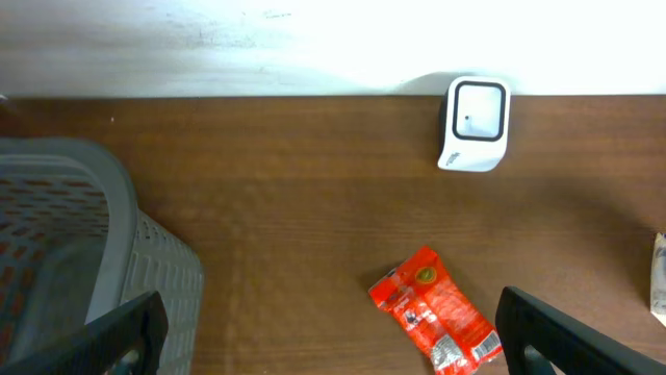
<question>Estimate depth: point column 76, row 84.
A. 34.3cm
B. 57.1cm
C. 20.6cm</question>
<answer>B</answer>
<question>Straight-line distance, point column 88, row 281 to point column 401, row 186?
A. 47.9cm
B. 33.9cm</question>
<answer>A</answer>
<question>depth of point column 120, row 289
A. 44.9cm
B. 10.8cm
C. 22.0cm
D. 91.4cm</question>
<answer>C</answer>
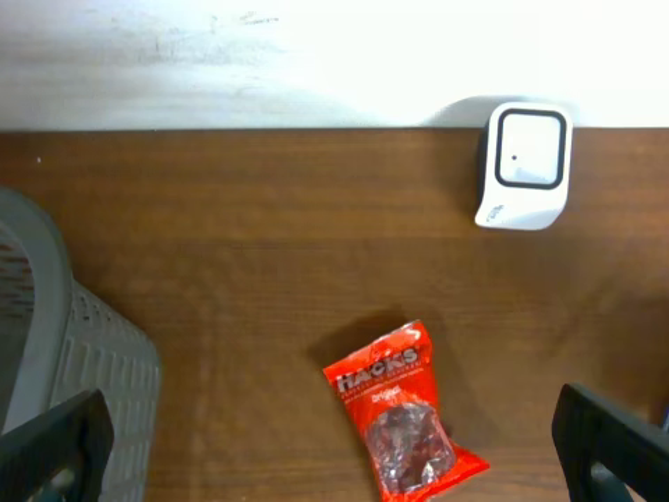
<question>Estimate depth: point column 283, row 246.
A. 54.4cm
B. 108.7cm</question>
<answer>A</answer>
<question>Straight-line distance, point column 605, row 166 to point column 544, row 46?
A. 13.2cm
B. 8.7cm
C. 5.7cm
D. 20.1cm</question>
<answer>D</answer>
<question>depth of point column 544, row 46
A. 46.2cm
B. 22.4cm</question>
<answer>A</answer>
